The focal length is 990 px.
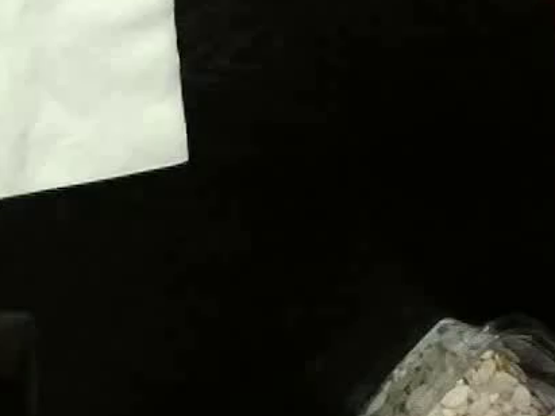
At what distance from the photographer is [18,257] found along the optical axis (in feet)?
1.724

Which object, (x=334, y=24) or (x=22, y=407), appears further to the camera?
(x=334, y=24)

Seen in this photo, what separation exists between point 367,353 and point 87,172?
0.212 metres

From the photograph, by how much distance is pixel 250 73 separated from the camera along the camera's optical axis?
0.550 meters

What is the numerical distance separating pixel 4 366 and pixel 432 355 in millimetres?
512

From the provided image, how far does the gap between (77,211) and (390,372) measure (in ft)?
0.742

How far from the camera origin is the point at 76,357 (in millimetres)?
552

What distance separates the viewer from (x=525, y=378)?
0.622 metres

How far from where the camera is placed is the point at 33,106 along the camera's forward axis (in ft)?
1.672

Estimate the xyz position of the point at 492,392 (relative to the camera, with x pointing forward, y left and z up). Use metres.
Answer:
(0.617, -0.125, -0.110)

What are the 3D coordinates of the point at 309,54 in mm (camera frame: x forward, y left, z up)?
(561, -16, 84)

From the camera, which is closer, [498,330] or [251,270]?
[251,270]

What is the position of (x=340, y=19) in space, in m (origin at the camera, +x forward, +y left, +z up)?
(0.562, -0.033, 0.103)

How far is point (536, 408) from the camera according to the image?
2.020 feet

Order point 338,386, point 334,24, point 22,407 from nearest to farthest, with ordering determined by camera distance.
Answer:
point 22,407
point 334,24
point 338,386

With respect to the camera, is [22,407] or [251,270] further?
[251,270]

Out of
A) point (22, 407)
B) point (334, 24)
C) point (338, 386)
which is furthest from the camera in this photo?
point (338, 386)

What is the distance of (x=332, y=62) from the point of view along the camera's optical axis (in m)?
0.567

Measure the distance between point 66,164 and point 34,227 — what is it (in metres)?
0.039

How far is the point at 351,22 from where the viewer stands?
565mm

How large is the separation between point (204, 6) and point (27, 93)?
10.5 cm

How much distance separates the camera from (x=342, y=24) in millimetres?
564

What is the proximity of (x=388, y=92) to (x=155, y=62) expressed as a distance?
138 mm
